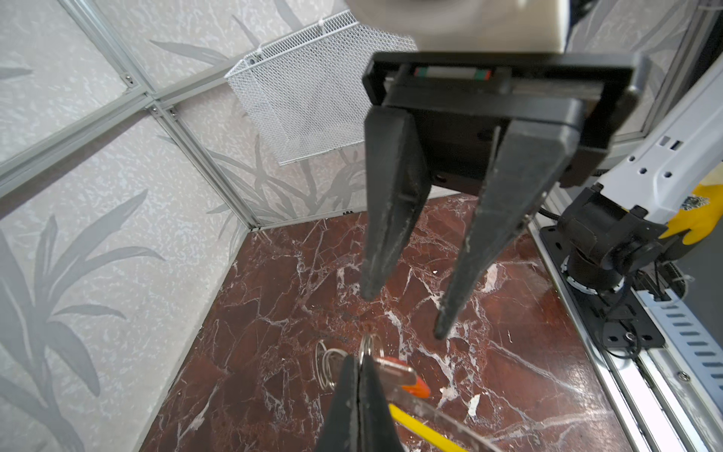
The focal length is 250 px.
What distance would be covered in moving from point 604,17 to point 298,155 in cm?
58.4

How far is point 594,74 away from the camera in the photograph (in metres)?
0.082

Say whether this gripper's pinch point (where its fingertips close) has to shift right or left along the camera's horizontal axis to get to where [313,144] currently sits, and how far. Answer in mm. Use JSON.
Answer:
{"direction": "left", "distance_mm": 97}

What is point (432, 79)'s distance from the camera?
0.336ft

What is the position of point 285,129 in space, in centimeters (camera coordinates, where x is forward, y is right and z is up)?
(51.1, -15.0, 17.9)

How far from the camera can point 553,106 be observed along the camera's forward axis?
3.23 inches

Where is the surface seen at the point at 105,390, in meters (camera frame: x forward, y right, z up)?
(0.438, -0.441, -0.267)

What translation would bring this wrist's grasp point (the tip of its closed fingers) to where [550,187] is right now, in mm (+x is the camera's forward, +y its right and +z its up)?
(-10, 64, 62)

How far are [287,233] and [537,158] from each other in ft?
2.211

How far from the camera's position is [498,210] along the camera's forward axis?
87 millimetres

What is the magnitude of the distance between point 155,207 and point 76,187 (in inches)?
5.09

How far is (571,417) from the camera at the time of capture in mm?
299

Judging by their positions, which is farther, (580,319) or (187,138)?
(187,138)

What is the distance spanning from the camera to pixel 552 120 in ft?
0.264

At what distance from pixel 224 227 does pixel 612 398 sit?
83.4 cm

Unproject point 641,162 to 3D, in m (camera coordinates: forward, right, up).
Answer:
(0.269, 0.299, 0.063)

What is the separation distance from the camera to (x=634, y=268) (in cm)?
30.3

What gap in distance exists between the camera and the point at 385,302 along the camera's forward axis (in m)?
0.472

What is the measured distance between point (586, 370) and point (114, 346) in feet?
2.455

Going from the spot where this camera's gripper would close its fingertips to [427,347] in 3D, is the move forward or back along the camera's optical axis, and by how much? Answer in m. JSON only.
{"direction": "forward", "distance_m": 0.304}

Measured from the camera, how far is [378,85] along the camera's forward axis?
0.122 metres

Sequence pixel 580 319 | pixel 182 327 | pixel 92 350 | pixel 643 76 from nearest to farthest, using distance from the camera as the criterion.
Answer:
1. pixel 643 76
2. pixel 580 319
3. pixel 92 350
4. pixel 182 327

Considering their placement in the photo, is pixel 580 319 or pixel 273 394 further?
pixel 273 394

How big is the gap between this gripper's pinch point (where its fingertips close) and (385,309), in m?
0.383

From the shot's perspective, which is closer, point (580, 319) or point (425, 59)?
point (425, 59)

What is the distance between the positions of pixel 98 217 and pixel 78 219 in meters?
0.027

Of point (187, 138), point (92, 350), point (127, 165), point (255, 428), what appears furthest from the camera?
point (187, 138)
